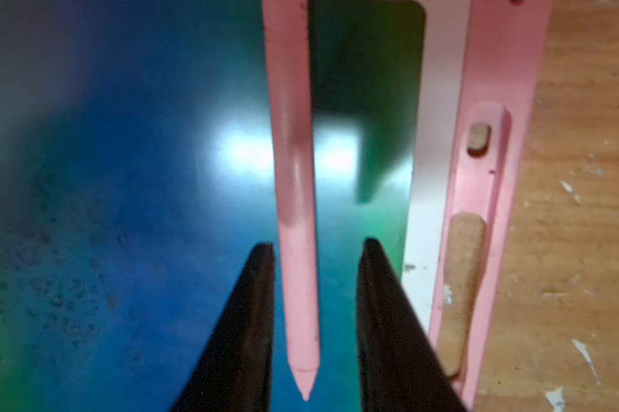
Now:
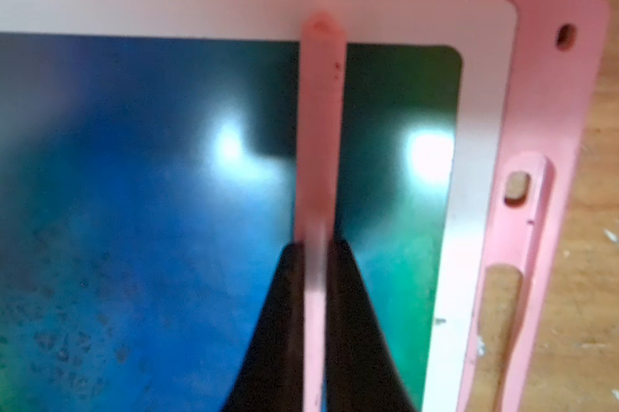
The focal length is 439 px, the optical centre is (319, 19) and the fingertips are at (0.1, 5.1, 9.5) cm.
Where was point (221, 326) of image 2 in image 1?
[205, 272]
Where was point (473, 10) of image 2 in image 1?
out of view
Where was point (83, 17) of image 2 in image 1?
out of view
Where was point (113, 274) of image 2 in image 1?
[106, 221]
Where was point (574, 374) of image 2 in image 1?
[536, 323]
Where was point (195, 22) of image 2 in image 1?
out of view
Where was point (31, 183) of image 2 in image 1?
[32, 130]
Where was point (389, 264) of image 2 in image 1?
[363, 210]
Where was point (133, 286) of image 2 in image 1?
[124, 232]
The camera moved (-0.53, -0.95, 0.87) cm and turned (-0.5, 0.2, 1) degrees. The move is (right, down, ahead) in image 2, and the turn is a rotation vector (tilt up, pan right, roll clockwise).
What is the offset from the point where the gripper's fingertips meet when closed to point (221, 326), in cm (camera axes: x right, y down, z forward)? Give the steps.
Match in image 1: (205, 272)
Lens distortion: small
Corrected for the turn = (205, 272) rotated by (0.5, -0.2, -1) degrees = (208, 269)
Disparity in y = 269 - 326 = -57 px
Pixels from centre = 269 - 19 = 250 px
Depth = (focal length * move down - pixels from centre * move ahead) / disparity = (439 * (-0.95) - 250 * 0.87) / (-57) = (-417.05 - 217.5) / (-57) = -634.55 / (-57) = 11.1 cm
Right of the camera ~ -2.5 cm
Down from the camera ~ 7.3 cm
From the fingertips = (right, down, depth) - fingertips = (-2.5, 7.3, 11.1) - (0.1, 5.1, 9.5) = (-2.6, 2.2, 1.6) cm
Between the fingers? no
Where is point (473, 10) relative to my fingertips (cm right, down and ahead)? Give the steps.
Match in image 1: out of view, so can't triangulate
Depth ~ 8.1 cm
Right of the camera = (x - centre x) * depth / focal length = (473 - 319) * 8.1 / 439 = 2.8 cm
Down from the camera = (y - centre y) * depth / focal length = (10 - 19) * 8.1 / 439 = -0.2 cm
From the fingertips = (right, down, depth) - fingertips = (2.8, -0.2, 8.1) - (0.1, 5.1, 9.5) = (2.7, -5.3, -1.4) cm
Between the fingers? no
